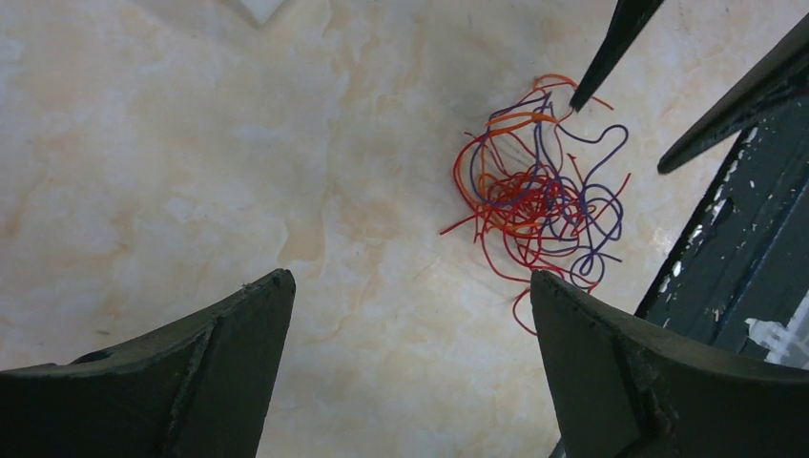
Depth to the chipped black rail at column 745, row 248, please. Roughly is fine. Answer: 33 cm
Where's the chipped black rail at column 745, row 248 relative to the claw, left or right? Answer: Right
